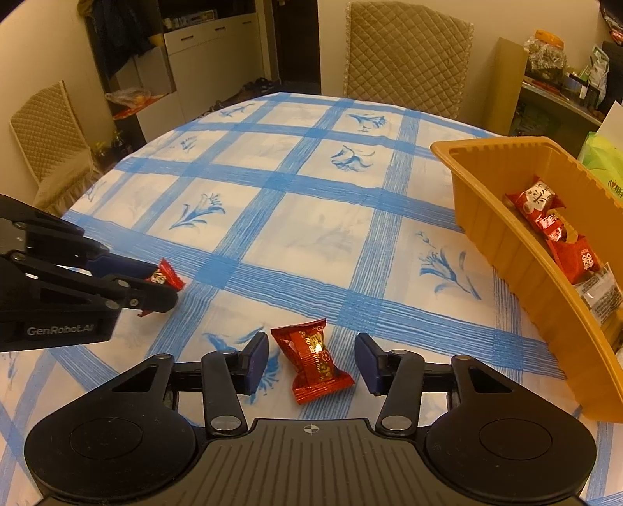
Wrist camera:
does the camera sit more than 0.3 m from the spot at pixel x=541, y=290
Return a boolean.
false

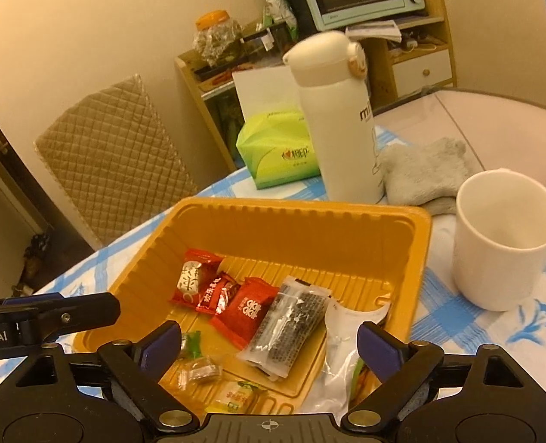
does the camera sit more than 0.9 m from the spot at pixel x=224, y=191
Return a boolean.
false

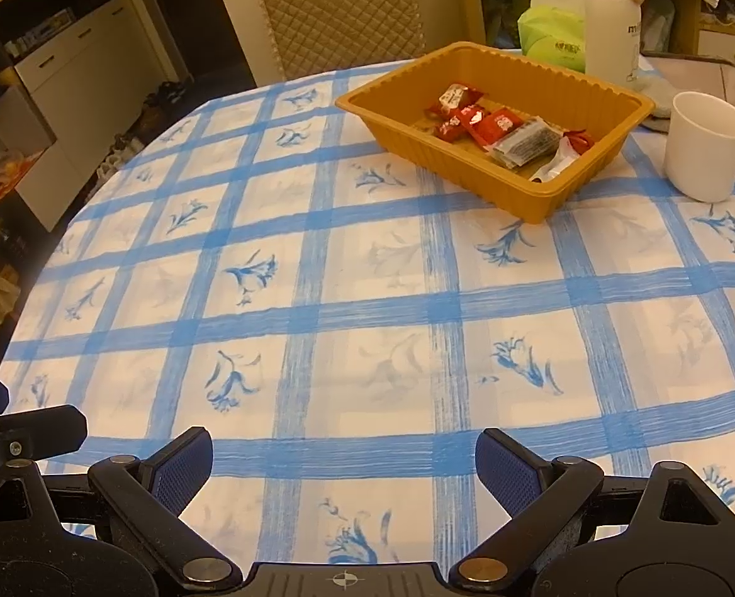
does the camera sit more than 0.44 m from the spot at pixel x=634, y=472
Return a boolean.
false

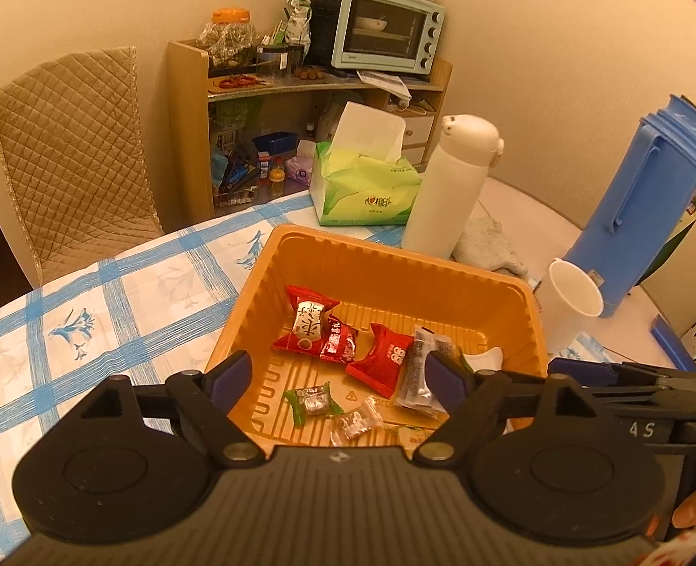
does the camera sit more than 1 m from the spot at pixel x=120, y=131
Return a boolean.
false

